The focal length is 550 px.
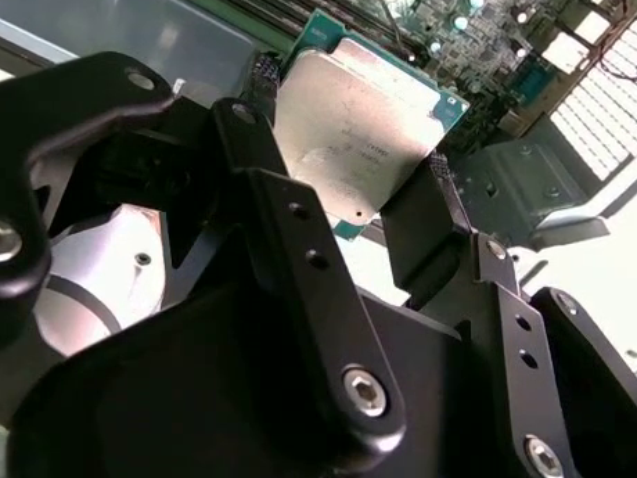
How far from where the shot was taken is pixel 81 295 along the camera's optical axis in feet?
1.187

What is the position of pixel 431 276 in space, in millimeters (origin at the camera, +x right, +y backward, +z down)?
(29, -143, 10)

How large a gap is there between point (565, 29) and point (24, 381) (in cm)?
34.1

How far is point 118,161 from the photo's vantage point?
0.345 ft

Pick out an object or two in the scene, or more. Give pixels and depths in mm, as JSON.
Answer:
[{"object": "cpu", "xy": [357, 135], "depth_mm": 156}]

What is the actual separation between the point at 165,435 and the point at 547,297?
0.319ft

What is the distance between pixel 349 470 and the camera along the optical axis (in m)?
0.066

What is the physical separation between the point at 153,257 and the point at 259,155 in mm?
355

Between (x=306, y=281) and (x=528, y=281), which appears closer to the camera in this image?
(x=306, y=281)

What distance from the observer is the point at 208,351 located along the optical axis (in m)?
0.072

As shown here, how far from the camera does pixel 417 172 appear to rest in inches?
6.35

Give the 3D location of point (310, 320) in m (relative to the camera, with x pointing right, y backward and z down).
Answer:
(-0.001, -0.073, 0.011)

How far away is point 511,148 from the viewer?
0.328 meters

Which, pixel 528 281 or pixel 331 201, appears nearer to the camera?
pixel 331 201

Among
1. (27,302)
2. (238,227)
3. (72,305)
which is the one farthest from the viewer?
(72,305)

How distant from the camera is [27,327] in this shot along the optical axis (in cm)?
6.7

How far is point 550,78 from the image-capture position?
1.142 ft

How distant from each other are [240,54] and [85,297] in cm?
18.9
